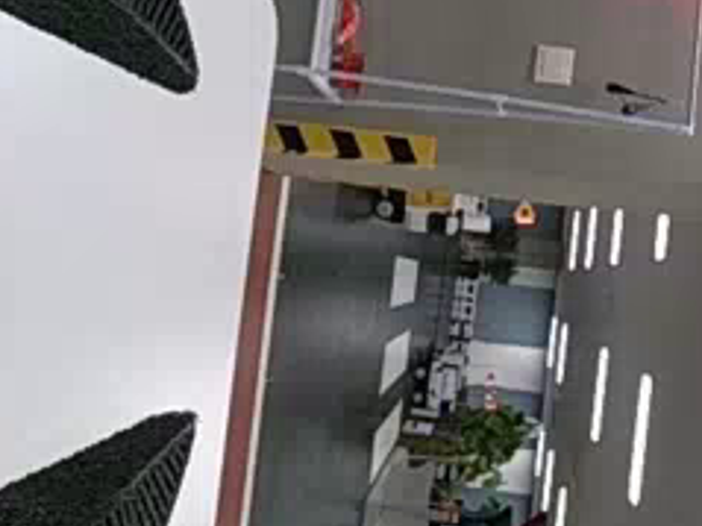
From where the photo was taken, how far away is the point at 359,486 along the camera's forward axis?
20.208 feet

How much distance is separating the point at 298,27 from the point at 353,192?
8.375 ft

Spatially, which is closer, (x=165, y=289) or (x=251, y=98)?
(x=165, y=289)

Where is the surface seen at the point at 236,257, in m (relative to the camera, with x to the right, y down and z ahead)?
(-0.101, -0.006, 0.600)

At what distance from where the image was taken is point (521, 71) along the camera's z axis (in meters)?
2.04

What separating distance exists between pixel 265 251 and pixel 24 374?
2750 millimetres

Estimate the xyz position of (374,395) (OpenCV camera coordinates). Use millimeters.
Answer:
(257, 1323, 6440)

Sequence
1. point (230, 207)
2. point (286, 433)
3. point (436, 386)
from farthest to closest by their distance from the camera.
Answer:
point (436, 386), point (286, 433), point (230, 207)

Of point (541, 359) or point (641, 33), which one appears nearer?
point (641, 33)

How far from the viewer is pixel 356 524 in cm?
625.9

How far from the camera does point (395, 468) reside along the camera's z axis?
788.0cm

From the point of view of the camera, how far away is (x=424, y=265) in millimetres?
9016

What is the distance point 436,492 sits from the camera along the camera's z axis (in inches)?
361.82

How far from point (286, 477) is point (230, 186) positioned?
362.0 centimetres

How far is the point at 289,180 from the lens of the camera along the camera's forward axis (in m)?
3.28

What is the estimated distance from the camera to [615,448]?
23.189 feet

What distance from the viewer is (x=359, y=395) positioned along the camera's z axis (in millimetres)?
5703

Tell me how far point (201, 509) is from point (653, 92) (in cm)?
190.6

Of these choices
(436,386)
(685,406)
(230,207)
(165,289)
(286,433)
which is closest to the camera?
(165,289)

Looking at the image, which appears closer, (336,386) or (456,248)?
(336,386)

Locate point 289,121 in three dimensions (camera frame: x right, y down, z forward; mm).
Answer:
(-199, -477, 2197)

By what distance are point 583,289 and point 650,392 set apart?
120.14 inches

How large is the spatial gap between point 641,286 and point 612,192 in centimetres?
501.6
